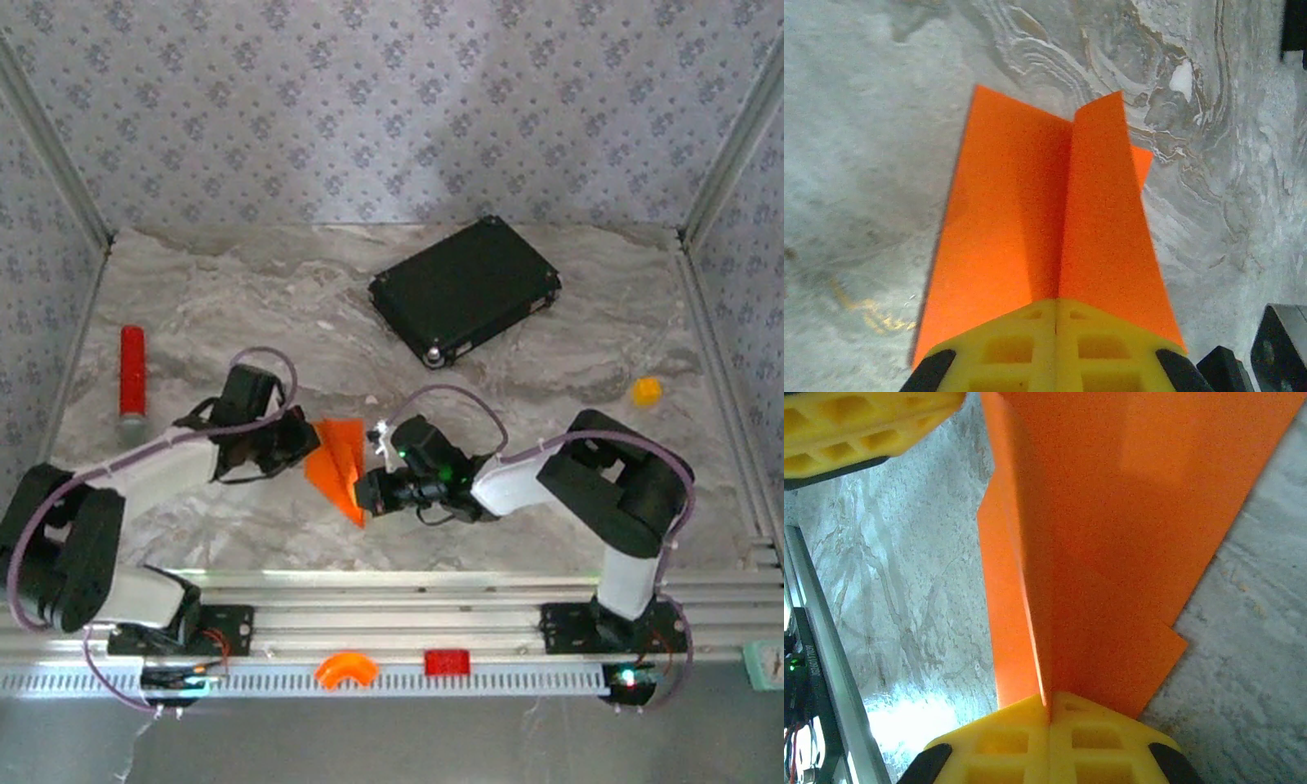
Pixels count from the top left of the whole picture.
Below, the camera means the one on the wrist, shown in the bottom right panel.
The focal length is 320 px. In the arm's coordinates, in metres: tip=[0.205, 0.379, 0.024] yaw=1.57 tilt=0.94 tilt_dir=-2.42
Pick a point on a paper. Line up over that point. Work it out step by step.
Paper: pixel (1111, 539)
Going straight down, the gripper lands at: (1065, 705)
Offset right in the image ≈ 0.023 m
Offset up in the image ≈ 0.047 m
Image right, in the arm's axes = (cos(yaw), sin(yaw)) = (cos(1.57), sin(1.57)) = (0.001, 1.000)
Image up, in the arm's axes = (-sin(yaw), cos(yaw)) = (-1.000, 0.001)
Move = offset right × image right + offset up × image up = 0.023 × (0.001, 1.000) + 0.047 × (-1.000, 0.001) = (-0.047, 0.023) m
New position = tip + move = (0.205, 0.379) + (-0.047, 0.023) = (0.158, 0.402) m
Distance to move = √((-0.047)² + 0.023²) = 0.052 m
Lined up already (within 0.02 m)? 0.052 ≥ 0.02, so no
